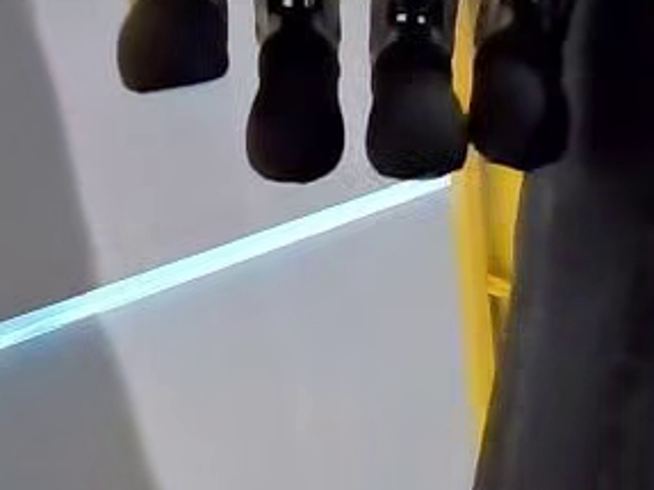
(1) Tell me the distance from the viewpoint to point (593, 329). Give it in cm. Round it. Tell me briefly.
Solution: The depth of point (593, 329) is 8 centimeters.
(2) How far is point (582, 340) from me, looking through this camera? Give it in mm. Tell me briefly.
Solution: Point (582, 340) is at a depth of 79 millimeters.
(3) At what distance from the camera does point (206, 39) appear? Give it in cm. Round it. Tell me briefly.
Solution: From where the picture was taken, point (206, 39) is about 10 centimeters away.
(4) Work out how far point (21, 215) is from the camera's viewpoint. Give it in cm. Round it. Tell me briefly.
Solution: The camera is separated from point (21, 215) by 72 centimeters.
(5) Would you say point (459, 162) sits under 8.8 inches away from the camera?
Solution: yes
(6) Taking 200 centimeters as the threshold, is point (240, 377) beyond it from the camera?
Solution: no
